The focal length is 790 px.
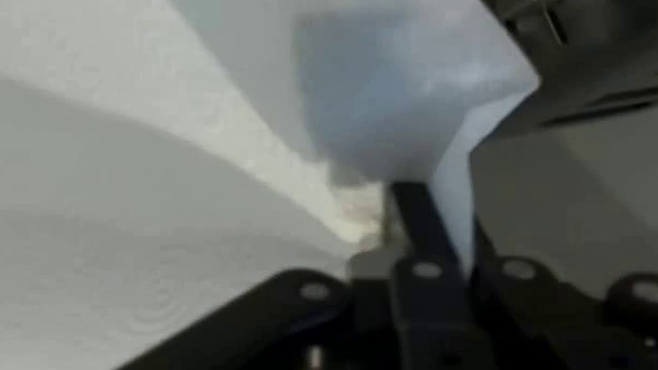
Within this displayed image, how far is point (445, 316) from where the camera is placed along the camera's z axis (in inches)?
4.33

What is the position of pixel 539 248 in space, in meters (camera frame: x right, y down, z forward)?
(0.244, 0.073, 0.950)

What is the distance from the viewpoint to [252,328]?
10.9cm

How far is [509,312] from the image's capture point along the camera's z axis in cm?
11.8

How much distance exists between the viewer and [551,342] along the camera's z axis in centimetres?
10.3

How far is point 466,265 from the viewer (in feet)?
0.433

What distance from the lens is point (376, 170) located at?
0.187 meters

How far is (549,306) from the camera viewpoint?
118mm

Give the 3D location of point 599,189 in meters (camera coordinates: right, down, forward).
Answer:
(0.284, 0.004, 0.863)

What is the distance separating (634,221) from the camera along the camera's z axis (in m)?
0.836

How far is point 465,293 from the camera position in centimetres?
12.2

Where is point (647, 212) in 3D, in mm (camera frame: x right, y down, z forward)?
(317, 27, 822)
